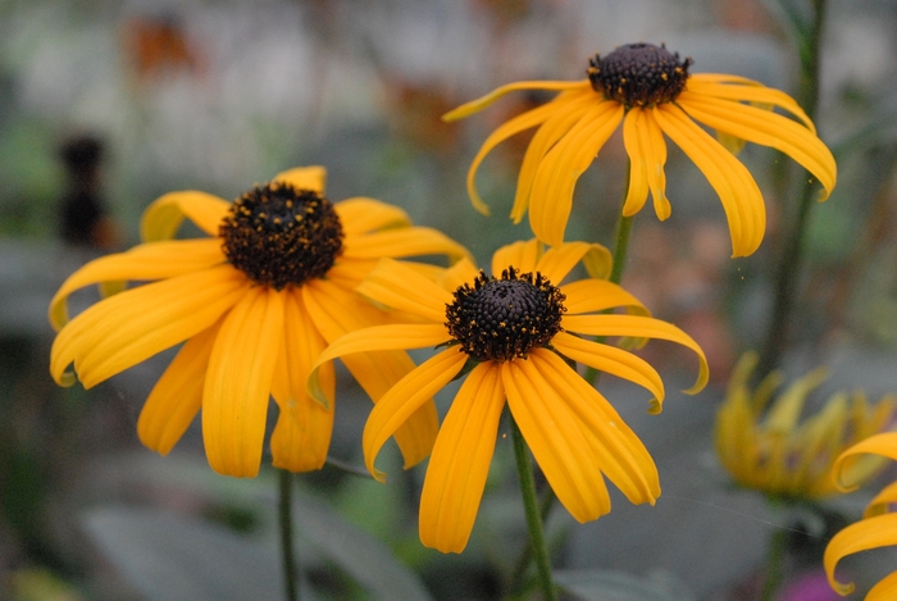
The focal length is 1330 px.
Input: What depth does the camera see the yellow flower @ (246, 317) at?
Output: 199 mm.
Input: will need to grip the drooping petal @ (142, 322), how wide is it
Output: 10 mm.
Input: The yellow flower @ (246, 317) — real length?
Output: 64 mm.
